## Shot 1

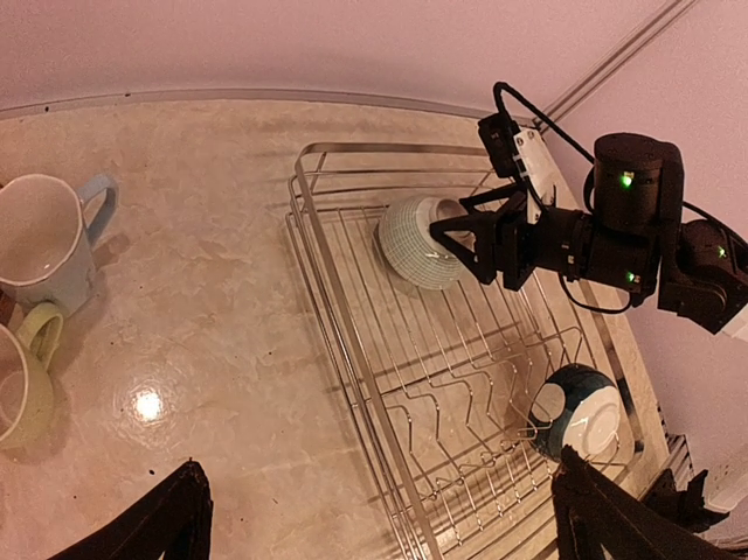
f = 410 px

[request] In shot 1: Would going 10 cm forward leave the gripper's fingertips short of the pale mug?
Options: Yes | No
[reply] Yes
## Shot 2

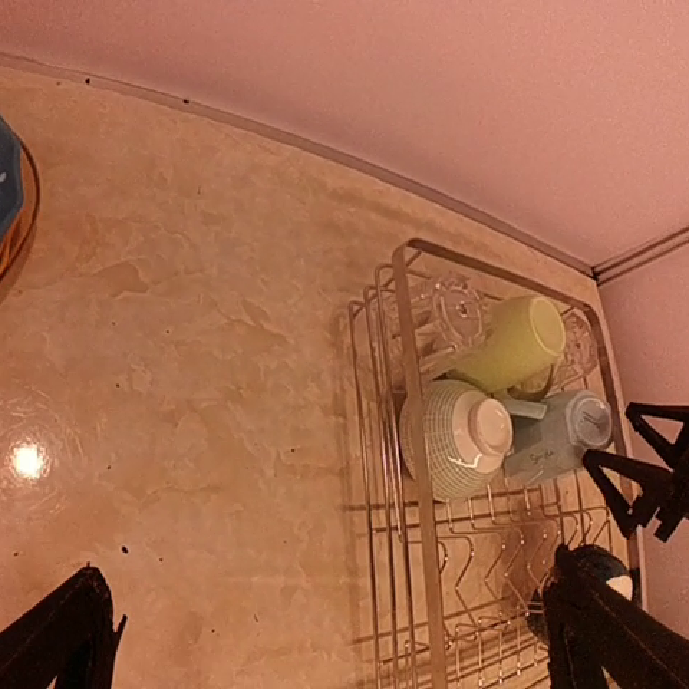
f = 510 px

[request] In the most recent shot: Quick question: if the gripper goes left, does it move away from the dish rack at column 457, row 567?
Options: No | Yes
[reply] Yes
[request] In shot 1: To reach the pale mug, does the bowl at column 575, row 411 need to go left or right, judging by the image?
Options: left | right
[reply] left
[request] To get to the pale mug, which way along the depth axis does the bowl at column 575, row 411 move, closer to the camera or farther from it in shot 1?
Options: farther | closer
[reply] closer
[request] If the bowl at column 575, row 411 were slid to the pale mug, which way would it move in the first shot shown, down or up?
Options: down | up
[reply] up
